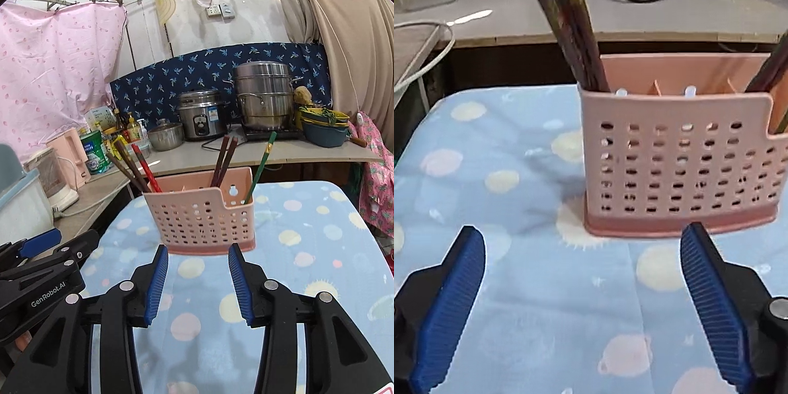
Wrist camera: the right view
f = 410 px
Q: How far into the scene is the dark brown chopsticks at [570, 12], counting from the camera?
A: About 226 mm from the camera.
Q: How far into the scene is point [779, 67], counting from the camera?
A: About 247 mm from the camera.
Q: How far into the scene is the table at [513, 356], counting from the camera?
A: About 285 mm from the camera.
Q: How far into the scene is the pink perforated utensil basket at [689, 158], counting from the camera?
A: About 299 mm from the camera.
